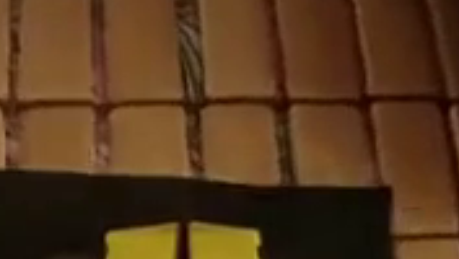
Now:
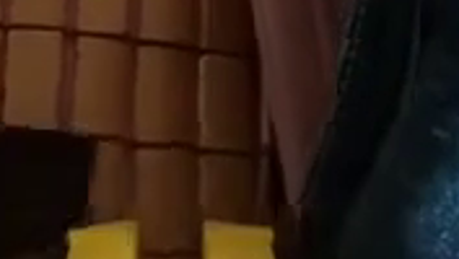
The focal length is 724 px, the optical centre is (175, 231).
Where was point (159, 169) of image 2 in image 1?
out of view
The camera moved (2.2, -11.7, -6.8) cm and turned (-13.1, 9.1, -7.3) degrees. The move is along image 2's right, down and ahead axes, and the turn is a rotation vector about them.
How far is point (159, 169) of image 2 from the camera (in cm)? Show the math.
Match in image 1: out of view, so can't triangulate
Depth ≈ 24.8 cm
